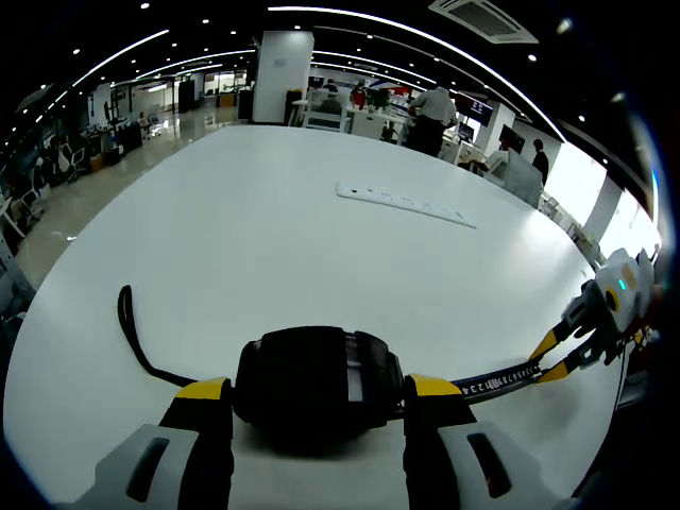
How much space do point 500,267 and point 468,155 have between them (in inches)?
161.02

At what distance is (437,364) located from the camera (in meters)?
0.174

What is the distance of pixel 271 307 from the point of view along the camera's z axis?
0.633 feet

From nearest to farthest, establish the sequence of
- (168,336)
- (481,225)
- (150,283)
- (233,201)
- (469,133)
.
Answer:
1. (168,336)
2. (150,283)
3. (233,201)
4. (481,225)
5. (469,133)

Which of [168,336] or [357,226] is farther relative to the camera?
[357,226]

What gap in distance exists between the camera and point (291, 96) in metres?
3.748

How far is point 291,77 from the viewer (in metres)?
3.488

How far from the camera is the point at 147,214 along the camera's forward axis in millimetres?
257

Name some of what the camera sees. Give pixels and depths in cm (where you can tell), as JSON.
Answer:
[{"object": "black tape measure", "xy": [317, 376], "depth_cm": 7.5}, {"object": "thin black strap", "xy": [133, 328]}]

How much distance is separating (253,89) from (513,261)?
584.4cm

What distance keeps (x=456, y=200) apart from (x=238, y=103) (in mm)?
5865

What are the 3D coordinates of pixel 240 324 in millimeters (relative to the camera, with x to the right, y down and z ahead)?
(-73, 47, 176)

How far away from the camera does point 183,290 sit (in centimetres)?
18.6

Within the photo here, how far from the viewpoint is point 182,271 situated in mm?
201

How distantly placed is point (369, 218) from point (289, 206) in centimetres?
11.7

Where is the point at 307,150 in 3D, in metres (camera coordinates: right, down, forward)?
(-0.052, -0.301, 0.516)

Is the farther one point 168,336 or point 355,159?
point 355,159

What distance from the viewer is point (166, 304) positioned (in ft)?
0.564
